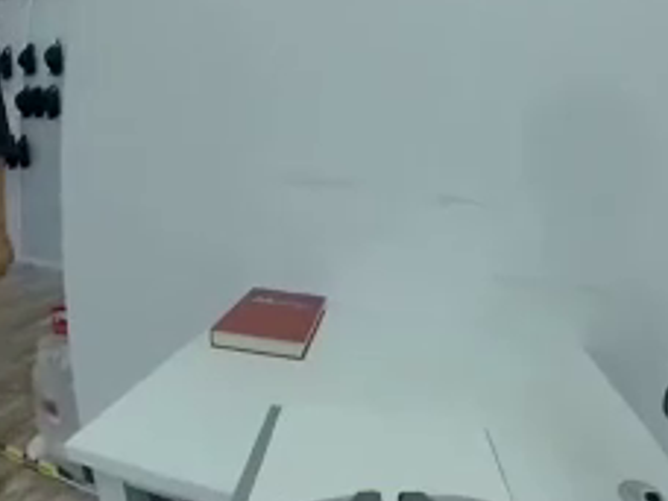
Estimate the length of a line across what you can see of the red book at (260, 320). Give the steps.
True span ~ 17.9 cm
Edge pixels: (226, 315), (319, 329)
Apparent span = sqrt((319 - 226)**2 + (329 - 315)**2) = 94 px
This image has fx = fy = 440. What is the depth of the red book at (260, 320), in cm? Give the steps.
Depth = focal length * true span / apparent span = 440 * 17.9 / 94 = 83.8 cm
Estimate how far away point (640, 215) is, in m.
0.87
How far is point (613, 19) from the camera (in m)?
0.77
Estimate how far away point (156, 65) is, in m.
0.88
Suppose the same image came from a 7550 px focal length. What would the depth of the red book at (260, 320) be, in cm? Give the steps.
Depth = focal length * true span / apparent span = 7550 * 17.9 / 94 = 1437.7 cm
